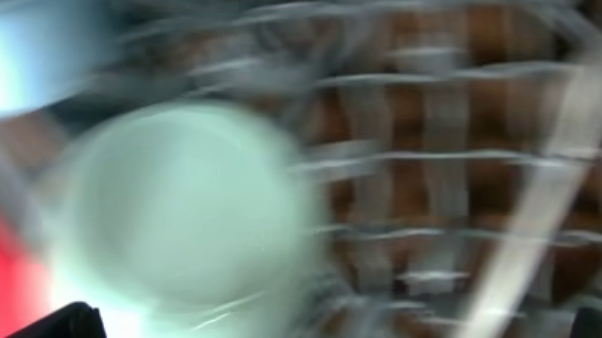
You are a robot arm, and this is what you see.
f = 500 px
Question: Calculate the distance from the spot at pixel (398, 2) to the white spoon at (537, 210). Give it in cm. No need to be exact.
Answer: 12 cm

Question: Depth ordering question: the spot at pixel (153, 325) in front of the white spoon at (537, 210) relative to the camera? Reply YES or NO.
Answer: YES

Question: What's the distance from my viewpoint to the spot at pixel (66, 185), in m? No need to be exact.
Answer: 0.18 m

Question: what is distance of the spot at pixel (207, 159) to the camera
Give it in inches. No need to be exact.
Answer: 8 in

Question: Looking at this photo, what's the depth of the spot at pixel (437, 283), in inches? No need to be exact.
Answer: 10 in

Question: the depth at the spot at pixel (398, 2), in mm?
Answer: 233 mm

